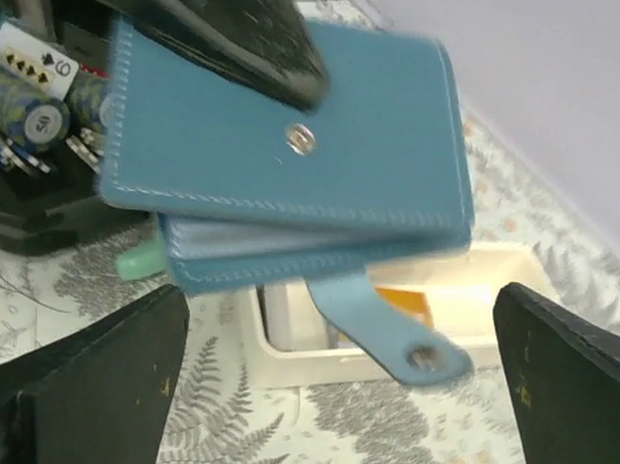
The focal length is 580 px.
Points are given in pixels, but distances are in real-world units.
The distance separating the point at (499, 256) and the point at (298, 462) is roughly 25 cm.
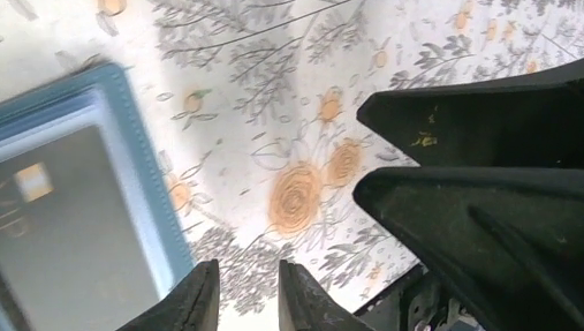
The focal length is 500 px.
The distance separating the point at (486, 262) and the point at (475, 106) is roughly 7 cm.
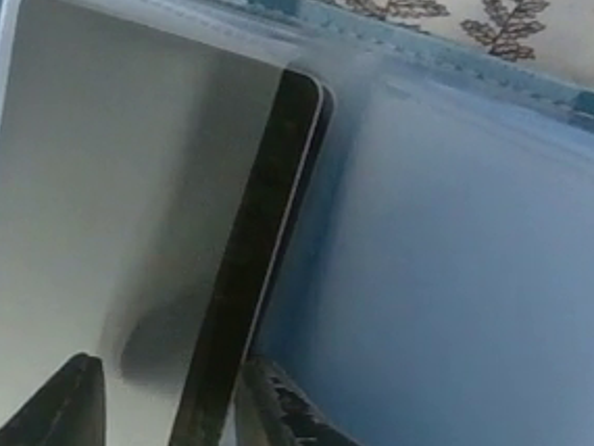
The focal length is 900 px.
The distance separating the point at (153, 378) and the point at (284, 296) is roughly 3 cm.
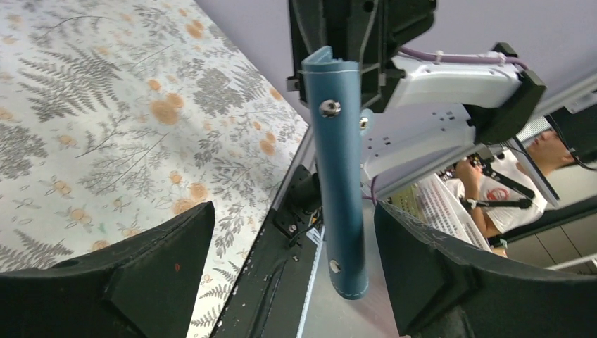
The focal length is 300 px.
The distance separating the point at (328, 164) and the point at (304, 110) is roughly 75 cm.
